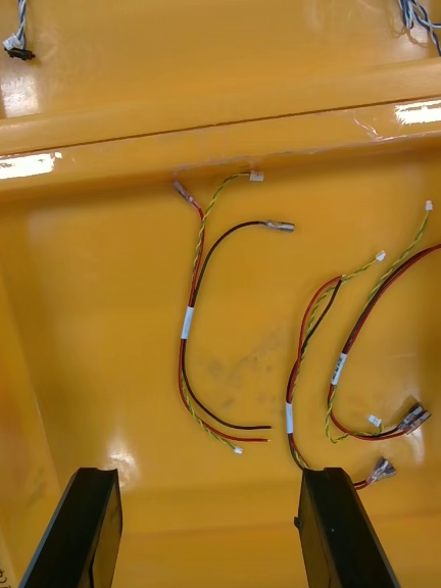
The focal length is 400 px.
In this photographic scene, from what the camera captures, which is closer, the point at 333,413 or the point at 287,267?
the point at 287,267

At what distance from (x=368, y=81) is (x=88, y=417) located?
0.27 meters

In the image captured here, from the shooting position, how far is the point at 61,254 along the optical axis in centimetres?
25.9

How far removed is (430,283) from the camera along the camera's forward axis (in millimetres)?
264

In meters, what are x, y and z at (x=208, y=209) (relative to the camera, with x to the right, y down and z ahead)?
(-0.007, -0.053, 0.250)

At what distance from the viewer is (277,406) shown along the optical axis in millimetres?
288

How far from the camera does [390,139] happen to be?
181mm

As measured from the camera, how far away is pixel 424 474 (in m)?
0.30

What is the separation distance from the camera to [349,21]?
222 mm

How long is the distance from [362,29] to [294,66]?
42mm

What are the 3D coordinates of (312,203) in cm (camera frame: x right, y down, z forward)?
(5.7, -5.6, 25.0)

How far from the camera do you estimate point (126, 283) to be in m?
0.26

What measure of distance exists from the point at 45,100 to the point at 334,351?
0.24 metres

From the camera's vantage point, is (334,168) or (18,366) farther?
(18,366)

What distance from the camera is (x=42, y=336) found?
0.28 metres

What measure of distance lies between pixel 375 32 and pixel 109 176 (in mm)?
172

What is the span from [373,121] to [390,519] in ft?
0.95

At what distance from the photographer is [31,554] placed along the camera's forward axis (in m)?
0.27

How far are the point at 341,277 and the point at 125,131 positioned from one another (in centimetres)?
16.0

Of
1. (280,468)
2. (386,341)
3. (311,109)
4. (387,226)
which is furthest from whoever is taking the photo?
(280,468)

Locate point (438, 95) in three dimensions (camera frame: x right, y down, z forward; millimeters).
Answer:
(95, -87, 174)

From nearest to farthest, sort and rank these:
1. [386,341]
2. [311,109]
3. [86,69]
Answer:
[311,109], [86,69], [386,341]
